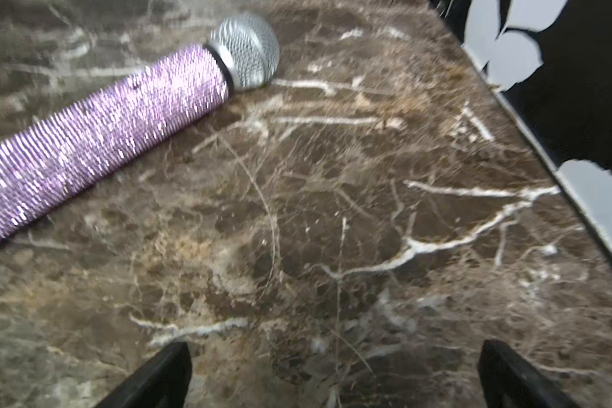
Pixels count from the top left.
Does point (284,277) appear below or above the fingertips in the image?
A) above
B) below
A
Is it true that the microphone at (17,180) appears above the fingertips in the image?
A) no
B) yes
B
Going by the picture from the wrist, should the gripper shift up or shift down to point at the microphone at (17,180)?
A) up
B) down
A
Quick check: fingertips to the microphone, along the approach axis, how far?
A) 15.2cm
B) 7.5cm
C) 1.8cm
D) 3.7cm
B
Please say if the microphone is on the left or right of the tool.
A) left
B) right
A
